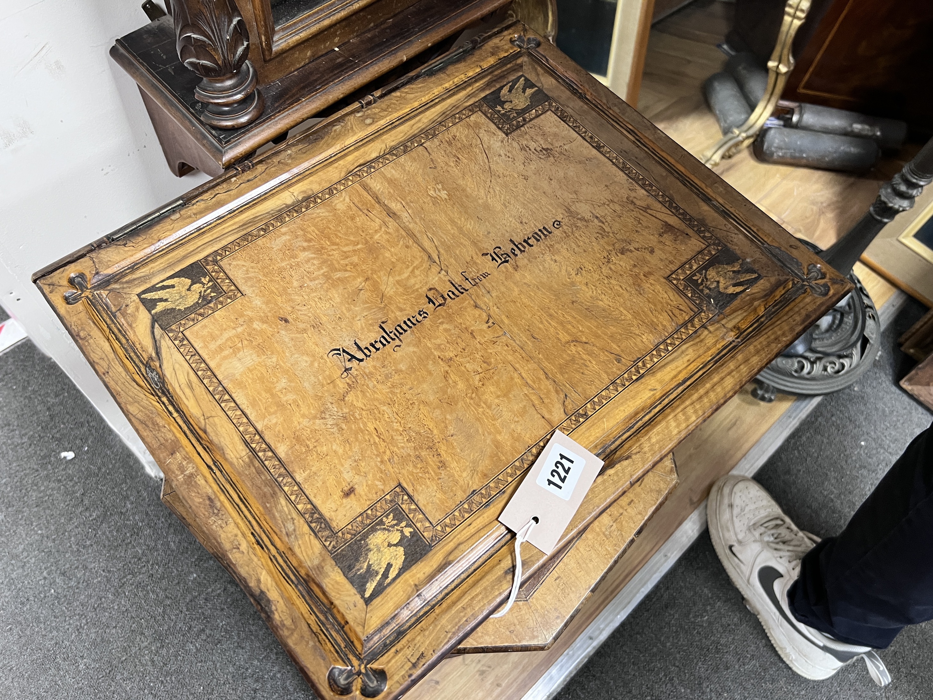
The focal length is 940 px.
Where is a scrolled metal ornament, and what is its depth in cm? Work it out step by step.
Pixel: (828, 351)
Edge pixels: (763, 400), (877, 310)
Size in pixels = sqrt((877 - 763)^2 + (400 - 310)^2) = 145 px
Physical size: about 17.7 cm
Depth = focal length * physical size / size in pixels = 940 * 17.7 / 145 = 114.7 cm
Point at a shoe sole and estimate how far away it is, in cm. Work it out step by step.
Pixel: (746, 585)
Edge pixels: (706, 501), (809, 679)
Size in pixels = sqrt((809 - 706)^2 + (679 - 501)^2) = 206 px
Physical size: about 23.4 cm
Depth = focal length * physical size / size in pixels = 940 * 23.4 / 206 = 106.8 cm
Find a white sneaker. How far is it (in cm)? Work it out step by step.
Pixel: (771, 577)
Edge pixels: (717, 482), (880, 685)
Size in pixels = sqrt((880 - 717)^2 + (685 - 482)^2) = 260 px
Physical size: about 29.3 cm
Depth = focal length * physical size / size in pixels = 940 * 29.3 / 260 = 105.9 cm
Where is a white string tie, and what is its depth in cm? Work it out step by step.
Pixel: (518, 565)
Edge pixels: (501, 616), (533, 516)
Size in pixels = sqrt((533 - 501)^2 + (616 - 516)^2) = 105 px
Physical size: about 7.7 cm
Depth = focal length * physical size / size in pixels = 940 * 7.7 / 105 = 68.9 cm
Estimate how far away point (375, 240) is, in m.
0.778
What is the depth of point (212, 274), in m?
0.752
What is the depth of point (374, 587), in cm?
66.7
